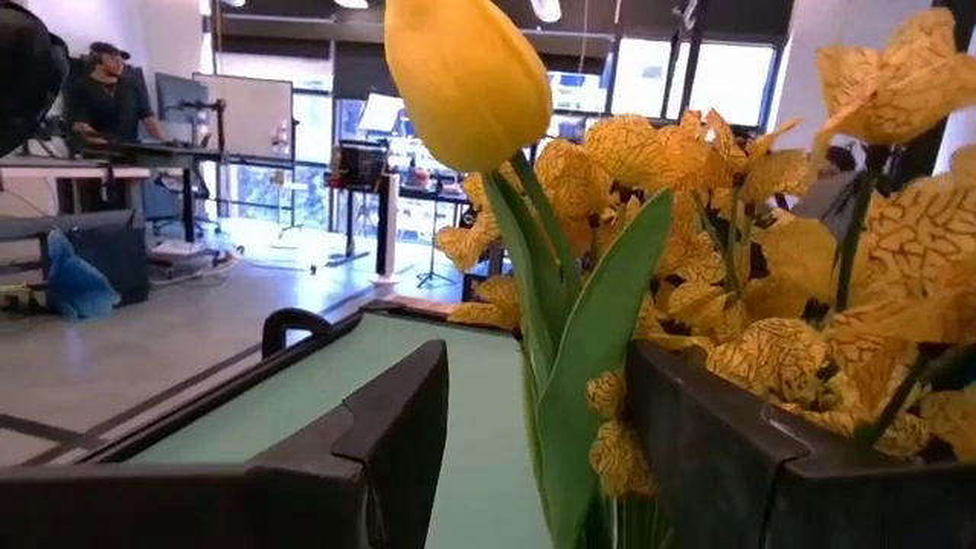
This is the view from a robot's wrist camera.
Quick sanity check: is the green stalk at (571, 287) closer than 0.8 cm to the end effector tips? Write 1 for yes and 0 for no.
0
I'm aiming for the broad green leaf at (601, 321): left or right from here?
Right.
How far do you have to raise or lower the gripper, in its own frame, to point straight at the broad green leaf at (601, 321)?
Up 1 cm.
